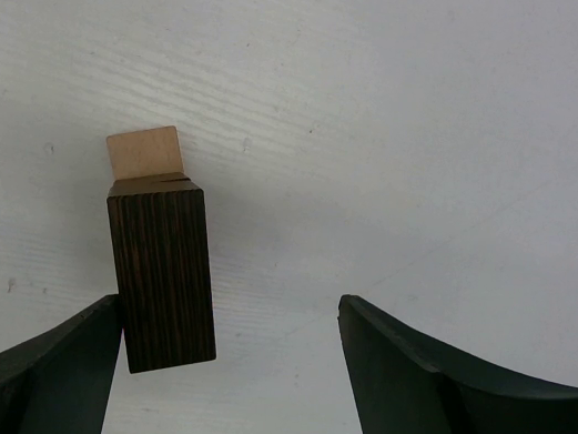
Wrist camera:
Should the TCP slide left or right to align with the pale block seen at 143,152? Looks like left.
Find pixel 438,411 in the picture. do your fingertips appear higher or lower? The fingertips are higher in the picture.
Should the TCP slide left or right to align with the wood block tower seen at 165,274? Looks like left.
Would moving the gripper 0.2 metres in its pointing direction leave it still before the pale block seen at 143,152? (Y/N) N
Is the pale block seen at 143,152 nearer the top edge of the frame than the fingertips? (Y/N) Y.
